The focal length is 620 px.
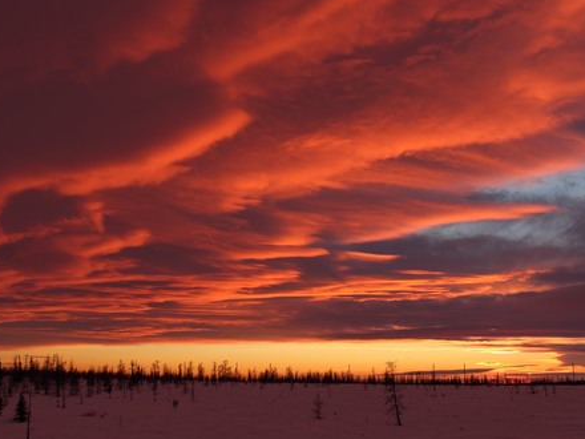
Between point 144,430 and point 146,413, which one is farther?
point 146,413

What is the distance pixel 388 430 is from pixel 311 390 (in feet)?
84.0

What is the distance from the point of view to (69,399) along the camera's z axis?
34714 millimetres

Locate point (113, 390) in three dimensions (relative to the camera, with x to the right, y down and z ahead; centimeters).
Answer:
(-1295, 1240, 4498)

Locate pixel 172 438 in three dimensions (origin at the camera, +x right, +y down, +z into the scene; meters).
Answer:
(-4.40, 8.02, 22.73)

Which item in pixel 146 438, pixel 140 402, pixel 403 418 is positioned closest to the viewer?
pixel 146 438

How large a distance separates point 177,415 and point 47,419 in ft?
19.5

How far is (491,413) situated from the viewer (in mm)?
31352

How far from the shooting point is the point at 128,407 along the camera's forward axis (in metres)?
31.5

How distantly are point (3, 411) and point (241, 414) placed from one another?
35.4ft

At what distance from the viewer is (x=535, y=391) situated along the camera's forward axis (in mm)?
49331

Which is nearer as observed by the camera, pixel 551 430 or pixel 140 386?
pixel 551 430

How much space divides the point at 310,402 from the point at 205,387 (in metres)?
15.6

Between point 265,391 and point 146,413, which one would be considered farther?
point 265,391

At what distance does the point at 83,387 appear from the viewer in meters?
46.9

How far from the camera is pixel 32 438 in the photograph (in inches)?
825

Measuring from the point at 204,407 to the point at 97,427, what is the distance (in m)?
9.81

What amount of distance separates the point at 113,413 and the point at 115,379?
3732cm

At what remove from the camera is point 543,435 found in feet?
76.2

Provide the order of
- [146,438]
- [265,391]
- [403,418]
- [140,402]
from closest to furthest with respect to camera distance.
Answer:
[146,438] < [403,418] < [140,402] < [265,391]

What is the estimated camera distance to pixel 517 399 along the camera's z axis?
131 ft

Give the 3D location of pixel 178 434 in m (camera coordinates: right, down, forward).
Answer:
(-4.34, 8.22, 23.73)

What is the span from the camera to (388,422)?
91.8 feet
